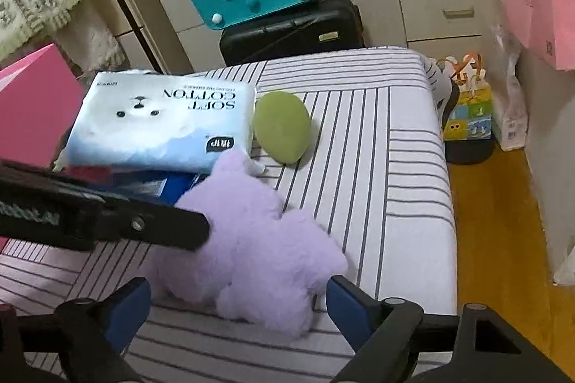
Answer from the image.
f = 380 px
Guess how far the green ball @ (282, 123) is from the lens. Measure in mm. 232 millimetres
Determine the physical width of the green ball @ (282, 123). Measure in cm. 3.8 centimetres
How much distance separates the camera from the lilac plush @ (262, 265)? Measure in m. 0.160 metres
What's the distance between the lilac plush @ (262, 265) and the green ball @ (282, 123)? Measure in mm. 107 millimetres
